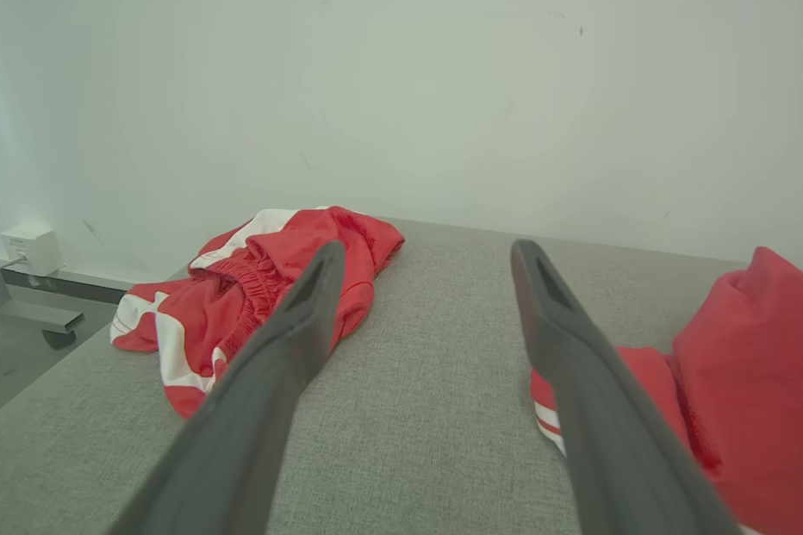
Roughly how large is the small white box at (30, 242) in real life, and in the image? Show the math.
True span ≈ 10.5 cm
Endpoints: (24, 225), (42, 275)
Span in pixels = √((42 − 24)² + (275 − 225)²) = 53 px
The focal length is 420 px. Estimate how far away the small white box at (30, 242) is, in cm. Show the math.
Depth = focal length × true span ÷ span in pixels = 420 × 10.5 ÷ 53 = 83.2 cm
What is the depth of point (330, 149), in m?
0.66
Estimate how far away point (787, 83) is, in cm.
54.3
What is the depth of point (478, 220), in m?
0.67
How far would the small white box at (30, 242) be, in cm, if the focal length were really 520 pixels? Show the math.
Depth = focal length × true span ÷ span in pixels = 520 × 10.5 ÷ 53 = 103.0 cm
